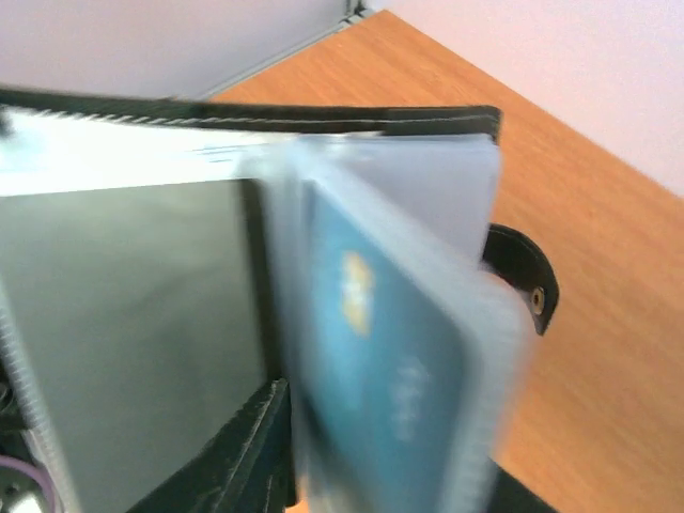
A straight line from the surface at (x=159, y=298) to the surface at (x=244, y=391) would be 30 millimeters long.
Measured from the camera, the farther of the surface at (x=159, y=298) and the surface at (x=24, y=457) is the surface at (x=24, y=457).
Given the surface at (x=541, y=355) and the surface at (x=624, y=206), the farther one from the lens is the surface at (x=624, y=206).
The straight-line distance between the surface at (x=274, y=433) and the surface at (x=624, y=206) is 599 millimeters.
Looking through the camera, the surface at (x=586, y=360) is about 434 millimeters away.
